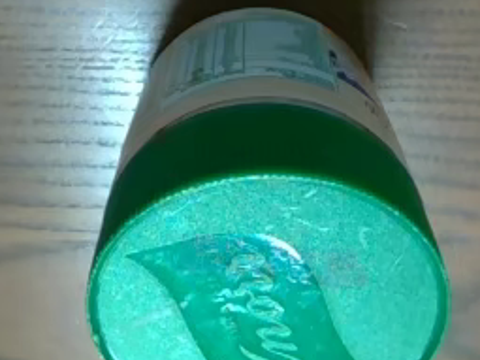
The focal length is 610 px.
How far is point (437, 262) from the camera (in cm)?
10.4
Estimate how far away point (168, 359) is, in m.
0.11
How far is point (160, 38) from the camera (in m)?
0.17
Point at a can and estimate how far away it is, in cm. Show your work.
Pixel: (270, 279)
Endpoints: (90, 281), (410, 174)
Apparent span = √((410 - 90)² + (281 - 174)²) = 337 px
Real span ≈ 6.0 cm
Depth = focal length × real span / apparent span = 610 × 6.0 / 337 = 10.9 cm
